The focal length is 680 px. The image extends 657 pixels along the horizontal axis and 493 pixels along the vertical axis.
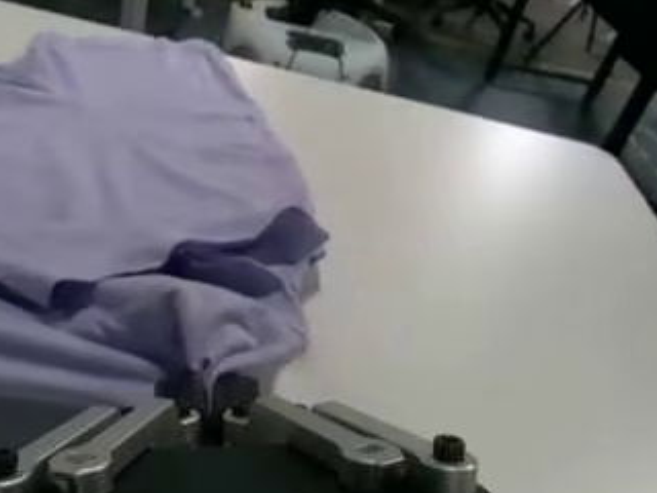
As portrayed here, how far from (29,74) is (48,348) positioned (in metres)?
0.265

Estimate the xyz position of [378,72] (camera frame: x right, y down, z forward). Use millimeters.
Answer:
(154, -565, 2310)

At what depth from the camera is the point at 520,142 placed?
57.9 cm

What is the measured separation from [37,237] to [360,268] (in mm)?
170

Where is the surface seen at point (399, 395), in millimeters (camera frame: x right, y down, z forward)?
(31, 67, 309)

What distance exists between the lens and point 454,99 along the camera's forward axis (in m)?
2.907

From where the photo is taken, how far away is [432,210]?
45.1 cm

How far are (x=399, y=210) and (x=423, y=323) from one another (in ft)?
0.343

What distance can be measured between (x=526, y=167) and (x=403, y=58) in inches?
107.17

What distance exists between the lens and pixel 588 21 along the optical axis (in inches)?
160.96

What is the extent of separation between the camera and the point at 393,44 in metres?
3.257

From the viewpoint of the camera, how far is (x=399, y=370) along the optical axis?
1.055 ft

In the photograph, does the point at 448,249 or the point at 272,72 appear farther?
the point at 272,72

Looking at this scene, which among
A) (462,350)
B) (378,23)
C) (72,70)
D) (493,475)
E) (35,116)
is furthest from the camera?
(378,23)

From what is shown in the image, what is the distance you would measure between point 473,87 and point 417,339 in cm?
287.4

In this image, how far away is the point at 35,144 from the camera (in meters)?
0.370

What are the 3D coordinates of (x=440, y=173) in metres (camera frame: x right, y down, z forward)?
(0.075, -0.050, 0.495)

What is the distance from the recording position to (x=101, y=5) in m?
2.705

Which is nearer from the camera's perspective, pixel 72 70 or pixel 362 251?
pixel 362 251

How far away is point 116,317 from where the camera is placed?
264mm

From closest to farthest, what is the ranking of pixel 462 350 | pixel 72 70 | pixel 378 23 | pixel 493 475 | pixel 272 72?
pixel 493 475 < pixel 462 350 < pixel 72 70 < pixel 272 72 < pixel 378 23

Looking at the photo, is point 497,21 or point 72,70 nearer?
point 72,70

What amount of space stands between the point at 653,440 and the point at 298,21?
7.199 ft
